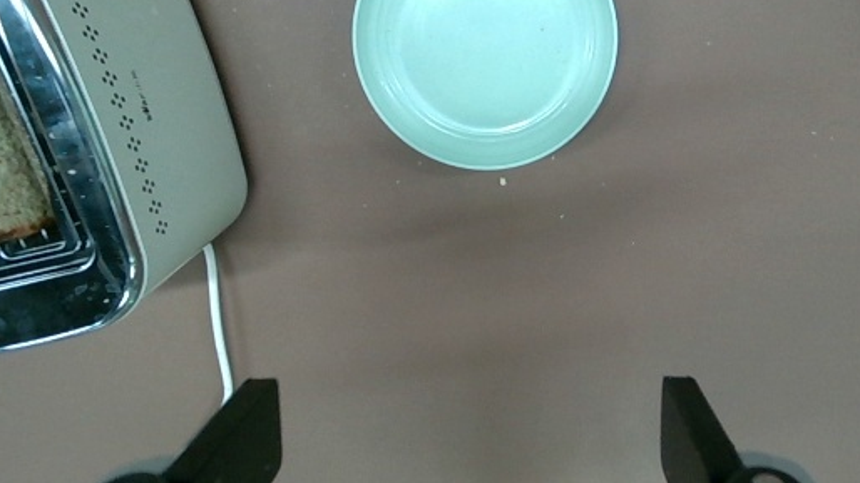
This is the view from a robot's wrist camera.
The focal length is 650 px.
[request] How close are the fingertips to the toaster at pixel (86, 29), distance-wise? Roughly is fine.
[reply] about 322mm
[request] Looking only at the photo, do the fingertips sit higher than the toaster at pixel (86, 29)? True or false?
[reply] false
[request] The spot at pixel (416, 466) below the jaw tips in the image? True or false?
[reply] true
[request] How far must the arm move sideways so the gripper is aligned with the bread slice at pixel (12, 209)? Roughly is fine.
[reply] left: 258mm
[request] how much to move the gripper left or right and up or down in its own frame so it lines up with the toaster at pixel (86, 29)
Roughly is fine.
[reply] left: 227mm, then up: 110mm
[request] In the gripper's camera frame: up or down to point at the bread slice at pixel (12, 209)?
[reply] up
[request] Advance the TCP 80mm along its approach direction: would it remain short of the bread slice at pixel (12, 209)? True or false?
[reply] true
